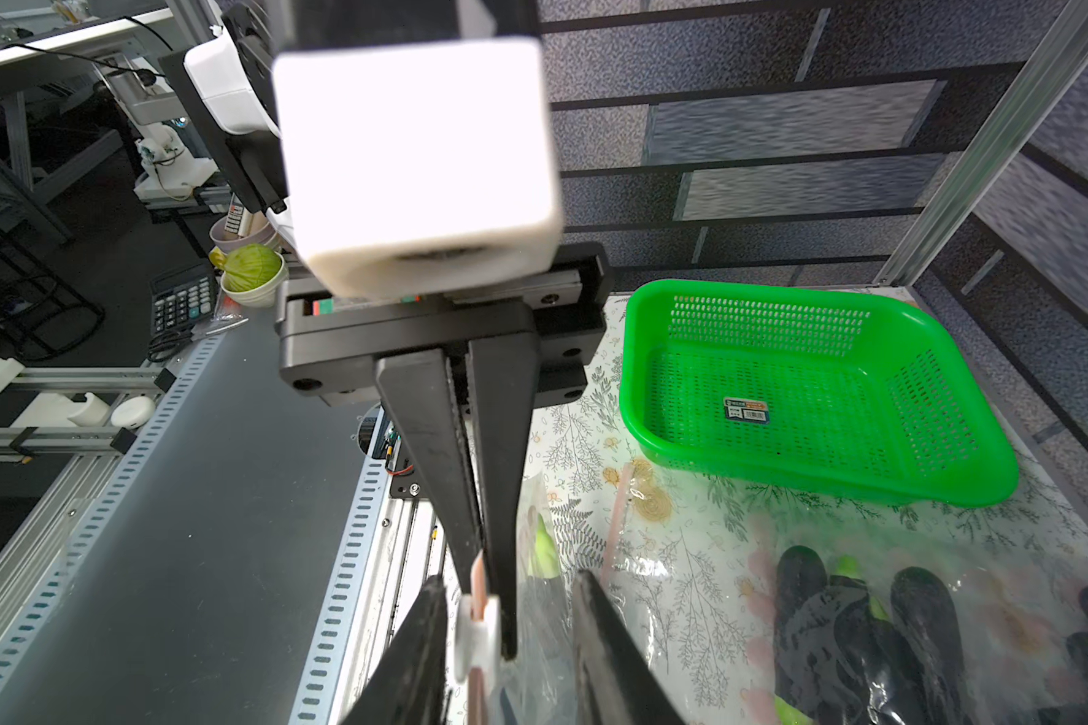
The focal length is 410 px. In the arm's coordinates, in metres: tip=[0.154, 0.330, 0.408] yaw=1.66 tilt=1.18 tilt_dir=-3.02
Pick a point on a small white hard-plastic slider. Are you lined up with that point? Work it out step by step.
Small white hard-plastic slider: at (475, 632)
Going straight down, the gripper lands at: (509, 602)
Gap right in the picture: about -0.008 m
Gap up in the picture: about -0.006 m
Picture right, in the arm's axes = (cos(yaw), sin(yaw)) = (cos(1.66), sin(1.66)) = (-0.089, 0.996)
Picture up, in the arm's axes = (-sin(yaw), cos(yaw)) = (-0.996, -0.089)
Move = gap right * picture right + gap up * picture up = -0.008 * (-0.089, 0.996) + (-0.006) * (-0.996, -0.089) = (0.007, -0.007) m
New position = tip + move = (0.154, 0.330) + (0.007, -0.007) = (0.161, 0.323) m
Distance to move = sqrt(0.007^2 + (-0.007)^2) = 0.010 m
Lined up (within 0.02 m)? 0.010 < 0.02, so yes
